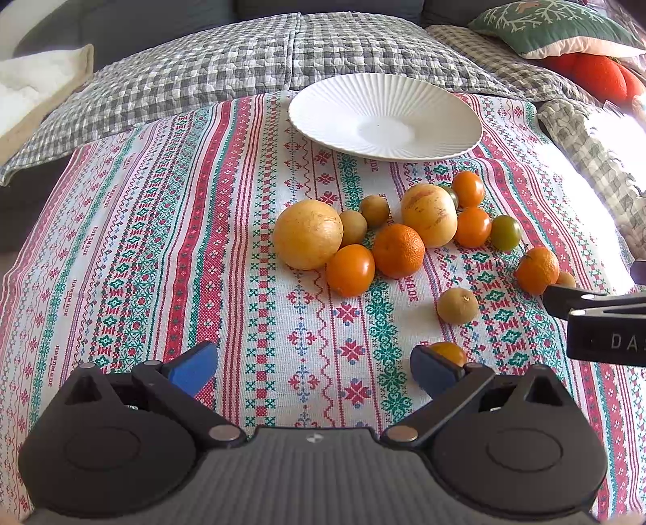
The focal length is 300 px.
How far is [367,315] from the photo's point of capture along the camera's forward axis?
204mm

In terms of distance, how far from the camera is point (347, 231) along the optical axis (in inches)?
8.73

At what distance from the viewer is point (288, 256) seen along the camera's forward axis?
0.666ft

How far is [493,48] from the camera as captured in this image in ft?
1.44

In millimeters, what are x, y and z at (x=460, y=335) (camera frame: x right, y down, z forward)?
(101, 41, 186)

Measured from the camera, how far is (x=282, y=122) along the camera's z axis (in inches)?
12.82

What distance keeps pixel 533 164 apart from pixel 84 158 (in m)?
0.67

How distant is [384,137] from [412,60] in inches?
7.71

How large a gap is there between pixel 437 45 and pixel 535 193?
38.2 centimetres

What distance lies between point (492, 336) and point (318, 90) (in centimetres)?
32.4

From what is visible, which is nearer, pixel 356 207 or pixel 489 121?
pixel 356 207

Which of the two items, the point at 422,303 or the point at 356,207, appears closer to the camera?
the point at 422,303

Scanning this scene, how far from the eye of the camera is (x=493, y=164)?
262mm

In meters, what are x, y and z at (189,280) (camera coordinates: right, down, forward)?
(-0.097, 0.003, 0.221)

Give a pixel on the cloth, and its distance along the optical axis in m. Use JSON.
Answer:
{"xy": [161, 242], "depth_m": 0.248}

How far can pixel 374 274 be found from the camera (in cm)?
20.4

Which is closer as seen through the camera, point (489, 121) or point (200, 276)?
point (200, 276)

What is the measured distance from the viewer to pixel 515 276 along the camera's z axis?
20.5 centimetres

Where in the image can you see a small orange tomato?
[448,352]
